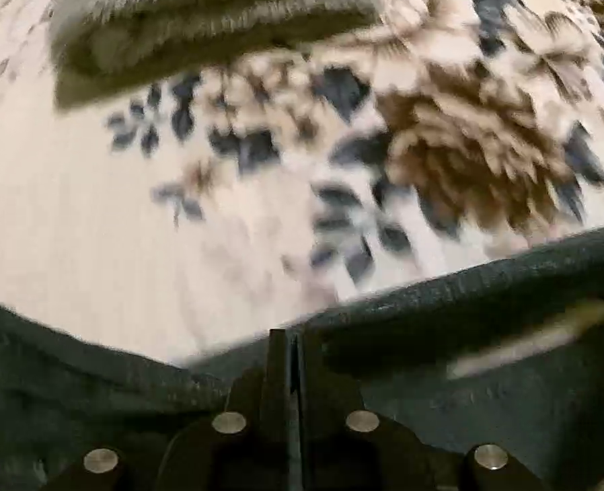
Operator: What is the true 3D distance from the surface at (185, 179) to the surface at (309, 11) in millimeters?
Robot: 161mm
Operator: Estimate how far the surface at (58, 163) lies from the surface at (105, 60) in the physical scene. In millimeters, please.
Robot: 90mm
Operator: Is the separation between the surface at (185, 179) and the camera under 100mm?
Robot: no
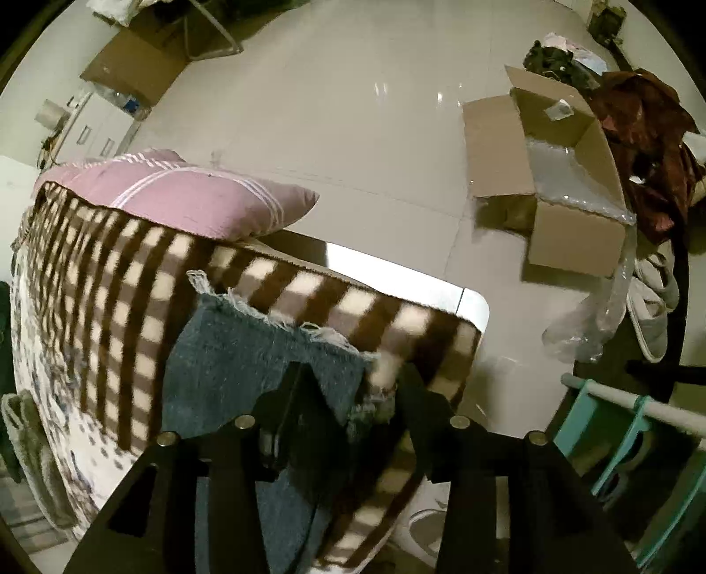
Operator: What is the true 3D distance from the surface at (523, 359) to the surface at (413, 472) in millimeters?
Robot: 613mm
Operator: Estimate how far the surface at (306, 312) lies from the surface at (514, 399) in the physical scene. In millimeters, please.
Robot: 688mm
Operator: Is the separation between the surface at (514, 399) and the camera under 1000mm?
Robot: yes
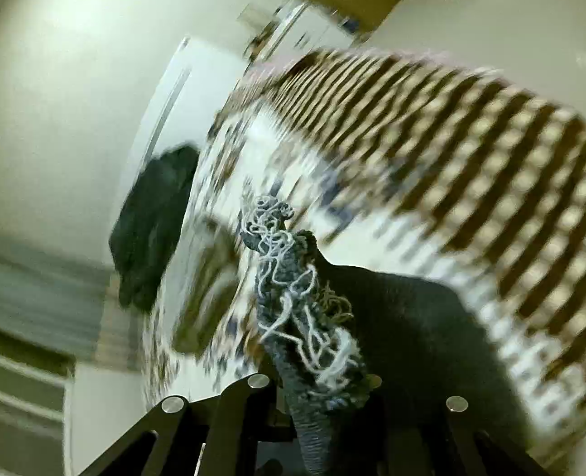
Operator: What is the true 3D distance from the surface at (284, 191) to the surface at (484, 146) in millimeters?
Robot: 357mm
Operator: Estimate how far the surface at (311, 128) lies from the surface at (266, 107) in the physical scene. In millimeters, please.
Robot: 363mm
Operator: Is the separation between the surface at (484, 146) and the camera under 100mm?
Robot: no
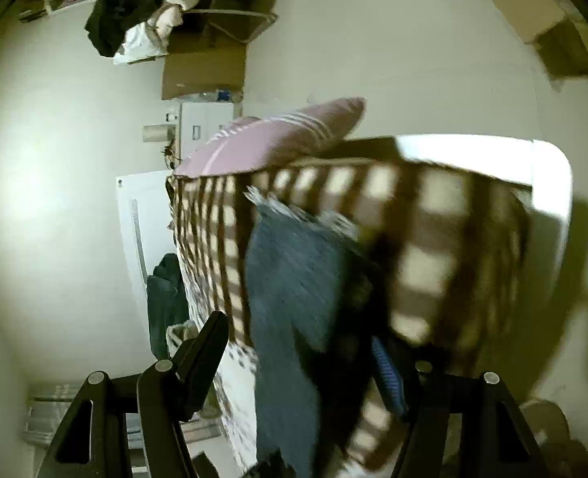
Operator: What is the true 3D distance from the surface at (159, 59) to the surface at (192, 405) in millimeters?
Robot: 2569mm
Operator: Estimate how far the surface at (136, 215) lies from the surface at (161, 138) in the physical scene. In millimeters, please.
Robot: 697mm
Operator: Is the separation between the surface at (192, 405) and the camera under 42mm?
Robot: no
